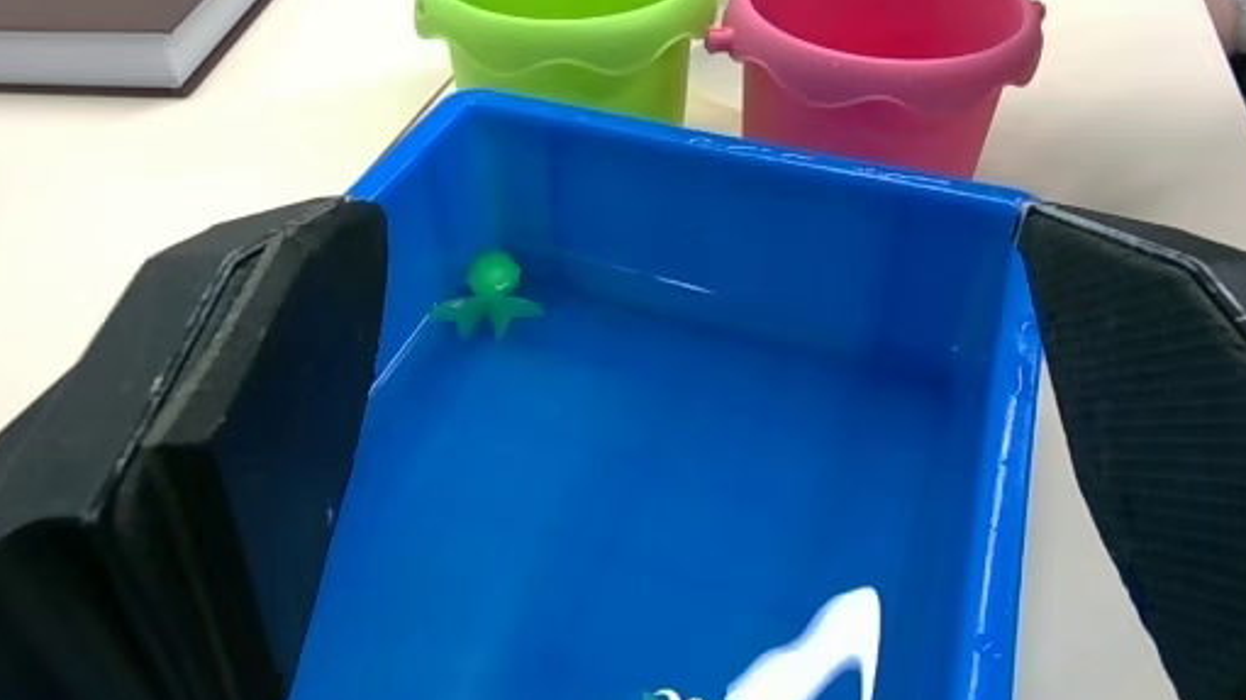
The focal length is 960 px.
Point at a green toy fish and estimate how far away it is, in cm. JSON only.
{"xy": [491, 276], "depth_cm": 33.1}
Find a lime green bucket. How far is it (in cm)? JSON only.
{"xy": [598, 37], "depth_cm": 32.6}
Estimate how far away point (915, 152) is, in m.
0.320
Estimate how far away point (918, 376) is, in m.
0.302
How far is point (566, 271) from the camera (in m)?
0.334
